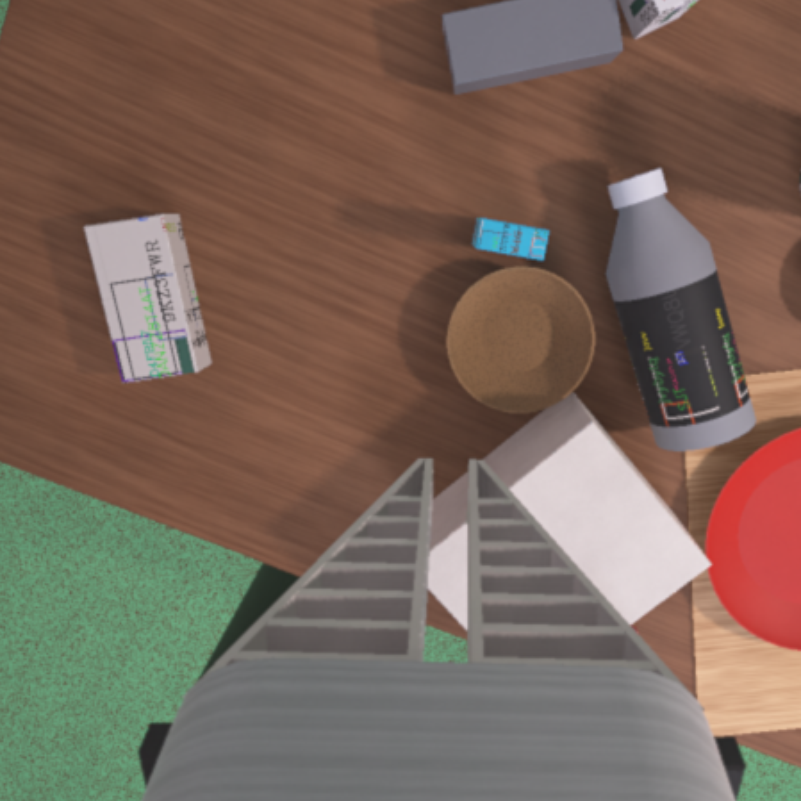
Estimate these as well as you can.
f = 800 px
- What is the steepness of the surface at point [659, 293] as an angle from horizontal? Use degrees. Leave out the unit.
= 20
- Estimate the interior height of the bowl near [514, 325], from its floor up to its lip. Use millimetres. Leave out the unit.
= 22
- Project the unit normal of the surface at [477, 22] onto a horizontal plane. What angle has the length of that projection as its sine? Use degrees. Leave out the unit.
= 0
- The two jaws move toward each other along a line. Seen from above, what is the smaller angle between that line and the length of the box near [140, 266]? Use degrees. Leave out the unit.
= 80
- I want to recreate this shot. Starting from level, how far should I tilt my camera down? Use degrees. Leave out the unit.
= 77
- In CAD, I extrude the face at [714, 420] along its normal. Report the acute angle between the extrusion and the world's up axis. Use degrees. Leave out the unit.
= 1
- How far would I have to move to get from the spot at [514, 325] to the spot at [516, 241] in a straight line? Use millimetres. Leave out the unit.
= 85
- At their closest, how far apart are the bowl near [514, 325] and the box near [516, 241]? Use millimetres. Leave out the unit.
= 6
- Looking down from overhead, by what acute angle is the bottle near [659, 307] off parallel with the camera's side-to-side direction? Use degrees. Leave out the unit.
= 70
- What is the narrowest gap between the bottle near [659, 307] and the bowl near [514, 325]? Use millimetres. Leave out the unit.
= 15
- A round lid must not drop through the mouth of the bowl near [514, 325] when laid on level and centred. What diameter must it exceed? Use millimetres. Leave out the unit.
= 83
